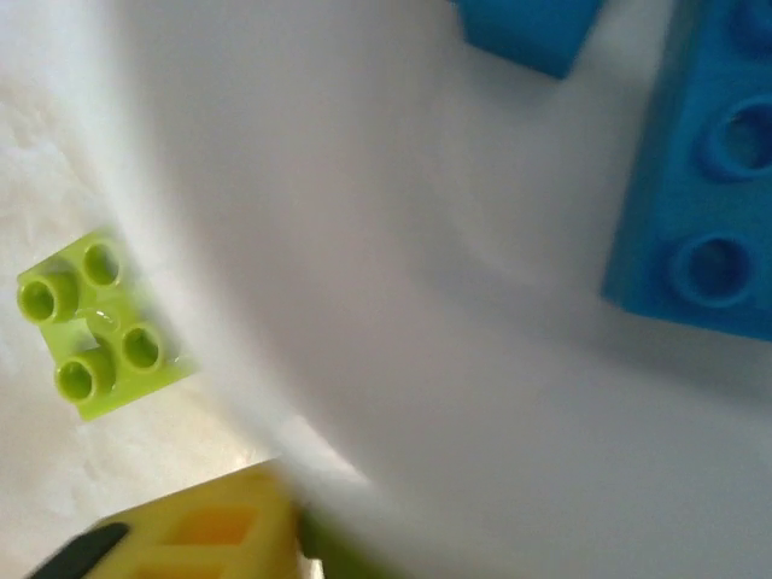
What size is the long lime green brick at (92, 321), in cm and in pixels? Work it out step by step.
Physical span ≈ 3.2 cm
Edge pixels: (53, 254), (138, 397)
Span in pixels = √((138 - 53)² + (397 - 254)²) = 166 px
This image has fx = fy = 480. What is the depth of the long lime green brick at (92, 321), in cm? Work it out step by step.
Distance = focal length × physical span / span in pixels = 480 × 3.2 / 166 = 9.3 cm
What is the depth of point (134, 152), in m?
0.102
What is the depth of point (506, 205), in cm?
8.5
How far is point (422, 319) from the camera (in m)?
0.091
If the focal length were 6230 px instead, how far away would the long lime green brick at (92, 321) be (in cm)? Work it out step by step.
Distance = focal length × physical span / span in pixels = 6230 × 3.2 / 166 = 120.1 cm
